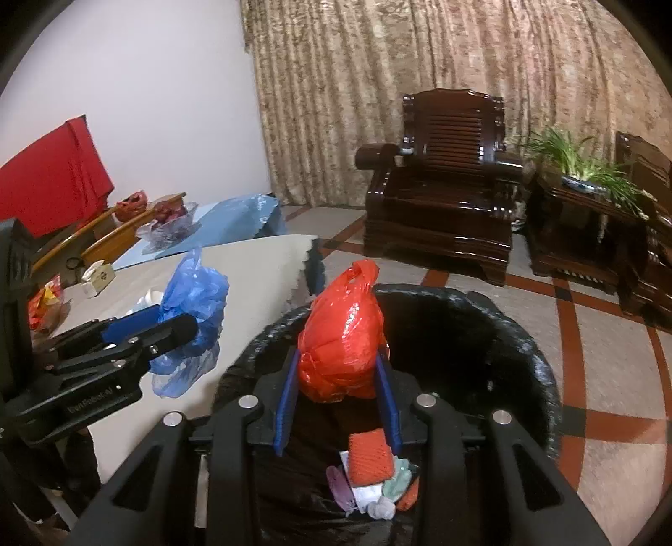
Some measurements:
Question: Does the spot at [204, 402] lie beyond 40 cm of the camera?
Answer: No.

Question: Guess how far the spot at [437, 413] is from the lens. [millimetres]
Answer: Approximately 68 mm.

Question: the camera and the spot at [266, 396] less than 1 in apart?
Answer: No.

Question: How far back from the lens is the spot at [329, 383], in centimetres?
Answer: Approximately 10.9 cm.

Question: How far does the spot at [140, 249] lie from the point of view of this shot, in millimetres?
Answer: Approximately 814 mm.

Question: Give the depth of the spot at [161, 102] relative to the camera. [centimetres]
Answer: Approximately 126.9 cm.

